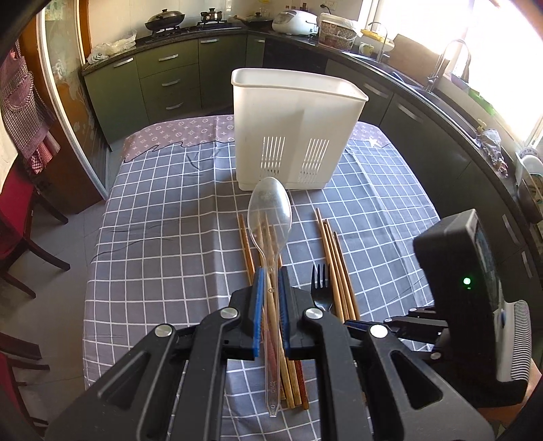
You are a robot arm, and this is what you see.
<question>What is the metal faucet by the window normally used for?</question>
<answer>Running water for washing</answer>
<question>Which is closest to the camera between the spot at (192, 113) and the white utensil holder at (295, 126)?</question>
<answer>It looks like the white utensil holder at (295, 126) is nearer.</answer>
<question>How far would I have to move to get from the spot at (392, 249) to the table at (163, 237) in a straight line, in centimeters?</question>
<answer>About 31.7 centimetres apart.</answer>
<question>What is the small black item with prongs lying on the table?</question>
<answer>A fork-like utensil</answer>
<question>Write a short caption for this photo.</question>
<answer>A kitchen scene seen from above, with a gripper over a table covered by a checked cloth.</answer>
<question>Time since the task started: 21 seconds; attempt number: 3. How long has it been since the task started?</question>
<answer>It has been 21 seconds since the task started.</answer>
